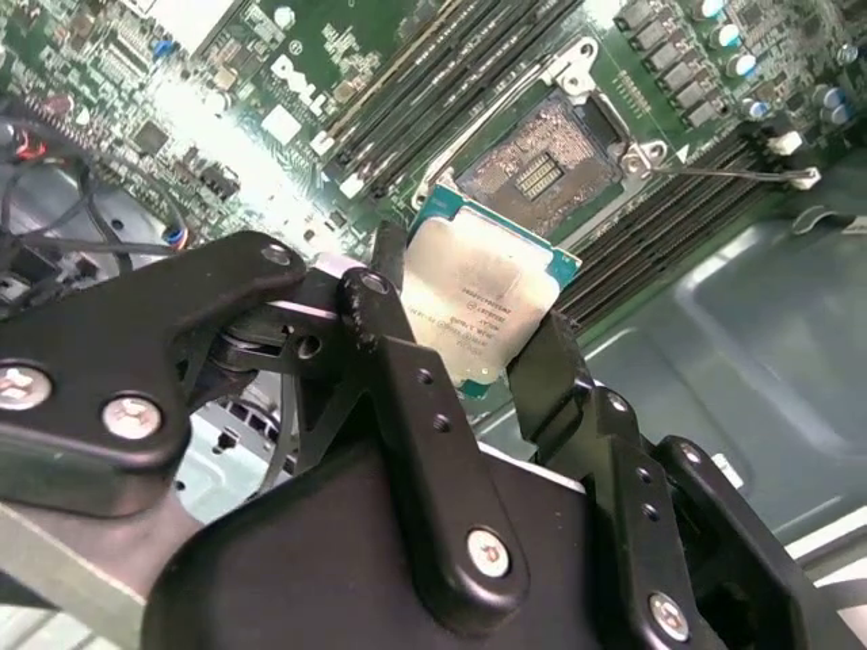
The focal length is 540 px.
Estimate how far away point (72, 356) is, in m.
0.064
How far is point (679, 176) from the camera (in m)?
0.249
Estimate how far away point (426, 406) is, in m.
0.080
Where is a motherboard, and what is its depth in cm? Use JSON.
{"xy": [305, 122], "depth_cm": 23.4}
